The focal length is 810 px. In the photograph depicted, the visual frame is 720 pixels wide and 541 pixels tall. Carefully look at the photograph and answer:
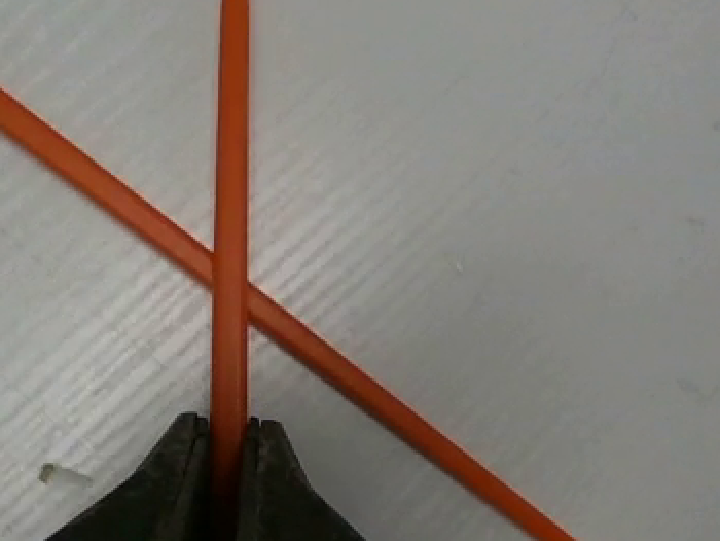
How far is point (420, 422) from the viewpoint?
155 mm

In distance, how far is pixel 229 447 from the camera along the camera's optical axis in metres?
0.144

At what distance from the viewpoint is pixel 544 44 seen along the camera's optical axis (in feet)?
0.576

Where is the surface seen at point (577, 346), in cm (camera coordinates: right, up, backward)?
(4.2, -1.5, -16.5)

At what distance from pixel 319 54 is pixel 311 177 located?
26mm

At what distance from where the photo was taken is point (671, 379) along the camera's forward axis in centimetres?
16.7

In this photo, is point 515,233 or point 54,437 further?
point 515,233

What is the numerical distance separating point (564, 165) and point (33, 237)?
0.348ft

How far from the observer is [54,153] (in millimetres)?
151

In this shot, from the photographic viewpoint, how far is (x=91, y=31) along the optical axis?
15.9 centimetres

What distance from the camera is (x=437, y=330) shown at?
0.160 meters

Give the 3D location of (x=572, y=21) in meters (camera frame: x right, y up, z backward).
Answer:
(0.043, 0.051, -0.178)

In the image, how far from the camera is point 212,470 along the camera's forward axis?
5.60 inches

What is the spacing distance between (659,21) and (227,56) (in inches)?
3.56

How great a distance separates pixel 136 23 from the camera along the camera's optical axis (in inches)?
6.34

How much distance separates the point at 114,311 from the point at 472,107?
0.082m

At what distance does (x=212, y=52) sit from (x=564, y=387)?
9.6cm

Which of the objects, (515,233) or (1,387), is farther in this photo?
(515,233)

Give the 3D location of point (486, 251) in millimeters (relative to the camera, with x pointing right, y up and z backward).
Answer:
(25, 3, -165)

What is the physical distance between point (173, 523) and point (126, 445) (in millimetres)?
60
